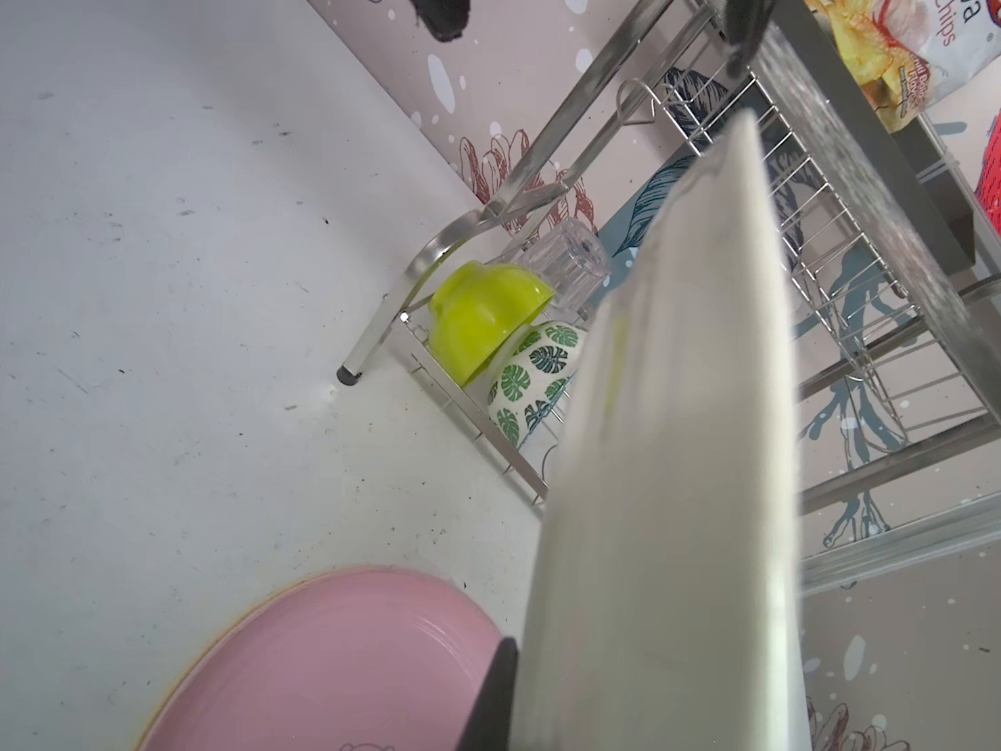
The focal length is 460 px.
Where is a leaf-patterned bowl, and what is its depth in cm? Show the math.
Location: (533, 379)
Endpoints: (500, 428), (570, 324)
Span in pixels = sqrt((570 - 500)^2 + (428 - 324)^2) = 125 px
True span ≈ 8.7 cm
Depth = focal length * true span / span in pixels = 460 * 8.7 / 125 = 32.0 cm
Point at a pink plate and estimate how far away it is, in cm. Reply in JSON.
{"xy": [316, 714], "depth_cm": 24.1}
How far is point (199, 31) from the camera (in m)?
0.428
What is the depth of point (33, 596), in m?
0.202
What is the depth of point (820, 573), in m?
0.794
